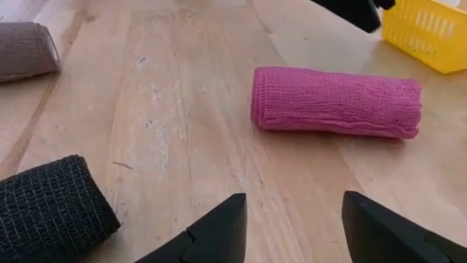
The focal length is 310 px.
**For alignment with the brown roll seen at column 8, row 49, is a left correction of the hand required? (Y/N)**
Y.

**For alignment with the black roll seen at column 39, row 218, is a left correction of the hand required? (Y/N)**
Y.

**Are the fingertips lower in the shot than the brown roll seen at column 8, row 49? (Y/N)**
Y.

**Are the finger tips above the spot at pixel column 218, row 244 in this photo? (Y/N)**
Y.

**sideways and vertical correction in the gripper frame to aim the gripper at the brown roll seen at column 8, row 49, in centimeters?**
Go 19.1 cm to the left and 4.7 cm up.

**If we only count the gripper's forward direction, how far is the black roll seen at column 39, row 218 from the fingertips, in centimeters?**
0.5 cm ahead.

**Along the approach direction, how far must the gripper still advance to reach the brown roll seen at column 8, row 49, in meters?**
Estimated 0.130 m.

